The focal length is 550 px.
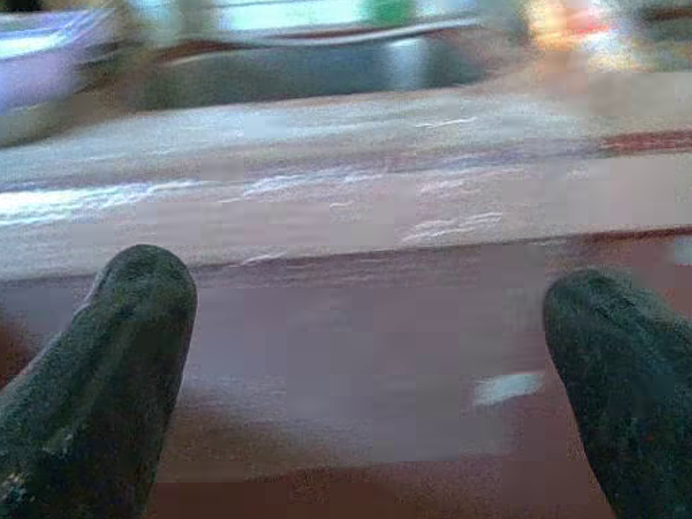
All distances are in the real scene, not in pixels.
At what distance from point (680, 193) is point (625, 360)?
1.349 ft

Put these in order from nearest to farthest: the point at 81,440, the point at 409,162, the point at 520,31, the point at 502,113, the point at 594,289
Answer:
1. the point at 81,440
2. the point at 594,289
3. the point at 409,162
4. the point at 502,113
5. the point at 520,31

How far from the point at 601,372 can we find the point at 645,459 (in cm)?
1.4

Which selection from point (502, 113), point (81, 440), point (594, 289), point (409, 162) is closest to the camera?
point (81, 440)

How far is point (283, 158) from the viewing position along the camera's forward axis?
38.9 cm

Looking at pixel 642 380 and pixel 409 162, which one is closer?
pixel 642 380

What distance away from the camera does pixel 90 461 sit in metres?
0.061

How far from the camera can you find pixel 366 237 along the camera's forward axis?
1.355 ft

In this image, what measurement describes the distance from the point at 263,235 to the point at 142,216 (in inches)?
3.47

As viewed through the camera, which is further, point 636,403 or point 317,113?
point 317,113

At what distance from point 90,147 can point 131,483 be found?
419 millimetres

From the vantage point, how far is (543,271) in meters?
0.476

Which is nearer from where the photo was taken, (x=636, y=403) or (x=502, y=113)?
(x=636, y=403)

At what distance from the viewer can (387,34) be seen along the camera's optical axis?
0.799 m

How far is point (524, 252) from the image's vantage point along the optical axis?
46.0 cm

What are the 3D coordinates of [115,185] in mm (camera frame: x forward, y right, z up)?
(385, -166, 53)

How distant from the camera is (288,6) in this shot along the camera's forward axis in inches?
33.83

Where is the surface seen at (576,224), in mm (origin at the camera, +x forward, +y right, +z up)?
(426, 180, 27)

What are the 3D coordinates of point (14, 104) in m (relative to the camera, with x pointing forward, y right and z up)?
(0.453, -0.282, 0.132)

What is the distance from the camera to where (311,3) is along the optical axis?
0.860 metres

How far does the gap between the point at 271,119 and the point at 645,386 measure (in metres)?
0.424

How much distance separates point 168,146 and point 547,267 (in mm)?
332

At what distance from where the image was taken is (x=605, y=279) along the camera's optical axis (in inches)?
3.66
